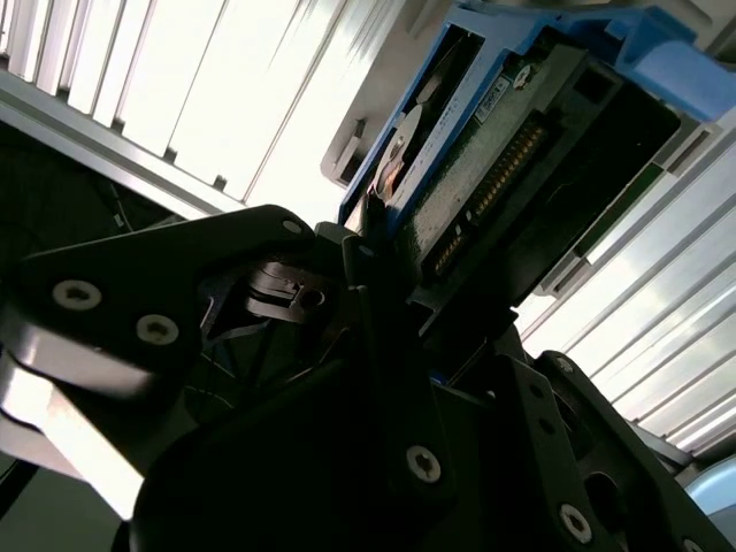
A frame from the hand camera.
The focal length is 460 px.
**I'm trying to tell which is farther from the camera, pixel [282, 135] or the disk seen at [483, 151].**
Pixel [282, 135]

**I'm trying to tell which is farther from the camera, pixel [728, 466] or pixel [409, 155].**
Pixel [728, 466]

**I'm trying to tell which is farther from the camera, pixel [426, 107] or pixel [53, 449].**
Pixel [426, 107]

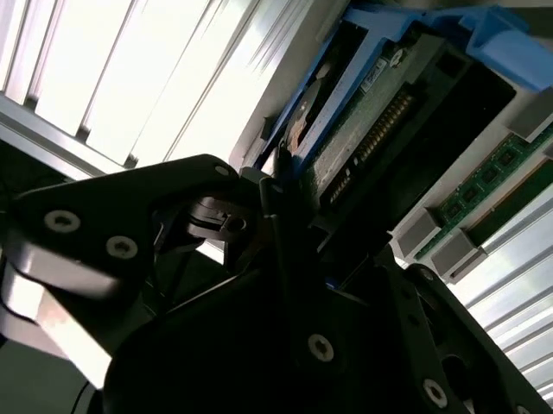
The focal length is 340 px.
**I'm trying to tell which is farther from the camera, pixel [216, 109] or the disk seen at [371, 96].**
Pixel [216, 109]

**I'm trying to tell which is farther from the camera, pixel [135, 175] or pixel [223, 57].**
Pixel [223, 57]

**I'm trying to tell which is farther from the camera, pixel [346, 325] or pixel [525, 136].**
Pixel [525, 136]

